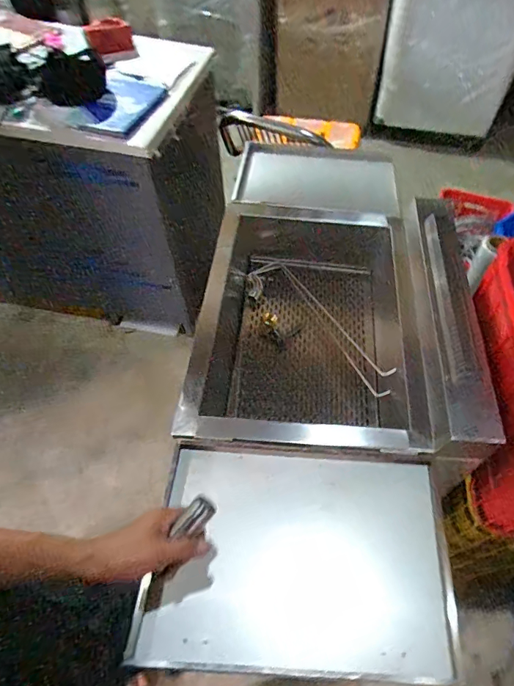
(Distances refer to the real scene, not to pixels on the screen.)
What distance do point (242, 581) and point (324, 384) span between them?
1.733 ft

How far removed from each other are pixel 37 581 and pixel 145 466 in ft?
3.865

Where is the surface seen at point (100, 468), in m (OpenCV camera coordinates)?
(-0.560, 0.465, 1.592)

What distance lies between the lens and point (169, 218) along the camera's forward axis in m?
1.605

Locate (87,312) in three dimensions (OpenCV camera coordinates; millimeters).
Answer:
(-749, -125, 2021)

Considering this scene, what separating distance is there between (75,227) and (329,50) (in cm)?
174.1

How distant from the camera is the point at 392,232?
3.727 ft

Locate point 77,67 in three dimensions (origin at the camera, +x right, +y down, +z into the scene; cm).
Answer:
(-47.7, -74.0, 126.8)

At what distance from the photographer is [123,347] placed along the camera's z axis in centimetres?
188.4

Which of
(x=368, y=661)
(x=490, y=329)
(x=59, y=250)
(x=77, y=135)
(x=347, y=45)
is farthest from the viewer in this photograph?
(x=347, y=45)

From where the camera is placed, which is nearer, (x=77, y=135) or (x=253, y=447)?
(x=253, y=447)

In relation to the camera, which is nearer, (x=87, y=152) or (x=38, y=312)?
(x=87, y=152)

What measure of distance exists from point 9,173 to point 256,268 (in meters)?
0.904

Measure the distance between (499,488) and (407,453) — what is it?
0.206 meters

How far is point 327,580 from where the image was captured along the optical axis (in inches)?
25.53

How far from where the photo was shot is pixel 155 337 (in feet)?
6.615

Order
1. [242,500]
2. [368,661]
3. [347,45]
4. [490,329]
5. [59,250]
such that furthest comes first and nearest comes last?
[347,45] → [59,250] → [490,329] → [242,500] → [368,661]

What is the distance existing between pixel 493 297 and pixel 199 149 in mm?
964

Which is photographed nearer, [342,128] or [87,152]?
[87,152]

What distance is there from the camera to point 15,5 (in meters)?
2.043

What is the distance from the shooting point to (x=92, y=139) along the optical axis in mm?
1267

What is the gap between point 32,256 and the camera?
1887 mm

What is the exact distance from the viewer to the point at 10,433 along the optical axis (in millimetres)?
1626
